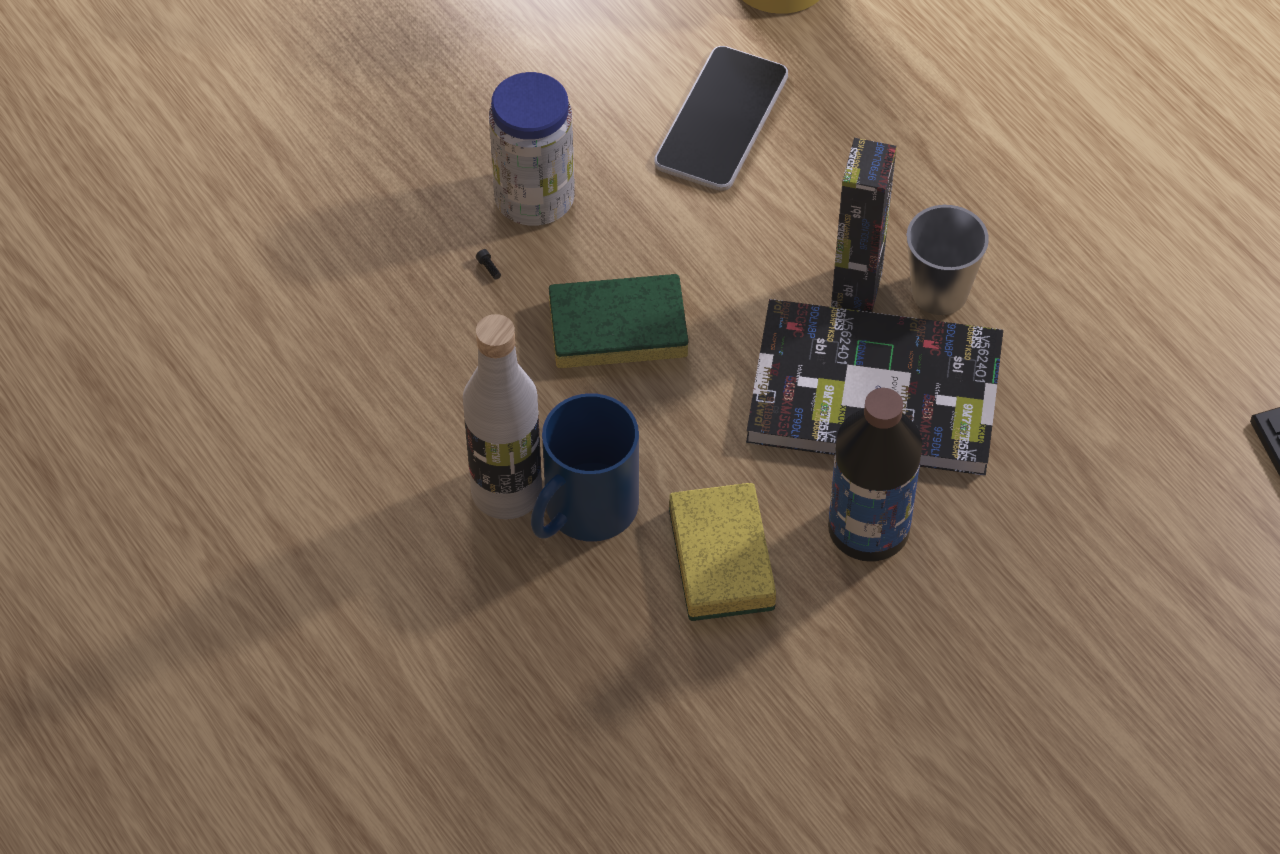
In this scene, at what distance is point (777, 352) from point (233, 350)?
0.471m

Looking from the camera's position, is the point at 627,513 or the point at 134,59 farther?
the point at 134,59

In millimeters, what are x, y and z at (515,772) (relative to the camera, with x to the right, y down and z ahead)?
(-98, 273, 2332)

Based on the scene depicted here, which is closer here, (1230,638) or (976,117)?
(1230,638)

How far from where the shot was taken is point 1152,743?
7.696 ft

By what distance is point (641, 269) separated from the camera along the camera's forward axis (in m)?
2.605

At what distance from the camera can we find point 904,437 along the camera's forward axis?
2.326 m

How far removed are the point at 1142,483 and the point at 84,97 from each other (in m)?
1.025

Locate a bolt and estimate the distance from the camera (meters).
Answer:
[488, 263], 2.596 meters

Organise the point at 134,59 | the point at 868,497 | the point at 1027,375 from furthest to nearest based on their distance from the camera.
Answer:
the point at 134,59
the point at 1027,375
the point at 868,497

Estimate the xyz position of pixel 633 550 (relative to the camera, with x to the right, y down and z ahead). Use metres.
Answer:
(-0.005, 0.102, 2.445)

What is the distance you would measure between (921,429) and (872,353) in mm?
87

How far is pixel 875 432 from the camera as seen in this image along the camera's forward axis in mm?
2315

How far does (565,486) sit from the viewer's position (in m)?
2.389

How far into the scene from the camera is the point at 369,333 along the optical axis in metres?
2.567

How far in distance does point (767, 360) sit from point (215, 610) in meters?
0.514

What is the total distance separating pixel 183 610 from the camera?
241.4 cm

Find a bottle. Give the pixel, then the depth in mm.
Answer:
(502, 425), 2345 mm

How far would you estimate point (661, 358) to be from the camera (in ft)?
8.358
